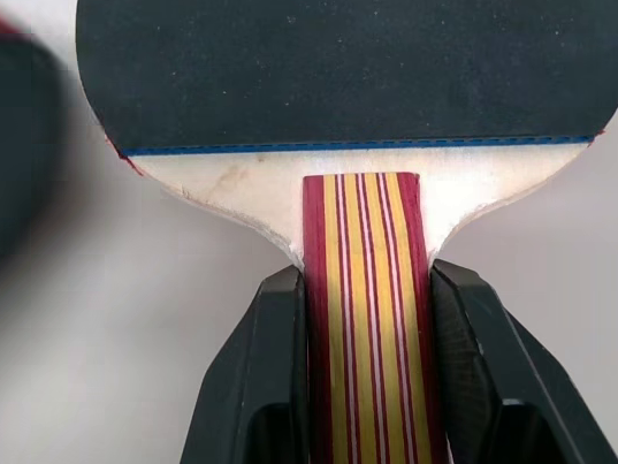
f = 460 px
(1) I want to know how far the point at (546, 29) is from the table tennis paddle at (355, 99). Give it in cm. Leave out the unit.
Solution: 5
(2) Find the distance between the table tennis paddle at (355, 99) and the camera. Give it in cm. Leave out the unit.
Solution: 10
(3) If I'm looking through this camera, how far away is the point at (145, 150) in cm? Leave out the unit.
Solution: 10
(4) what is distance of the point at (546, 29) to the camera
Give it in cm. Leave out the unit.
Solution: 11
(5) Depth of the point at (348, 116) from the viewer in cm? Leave out the unit.
Solution: 10
(6) Who is nearer to the camera, the point at (262, 21) or the point at (332, 281)?
Solution: point at (332, 281)
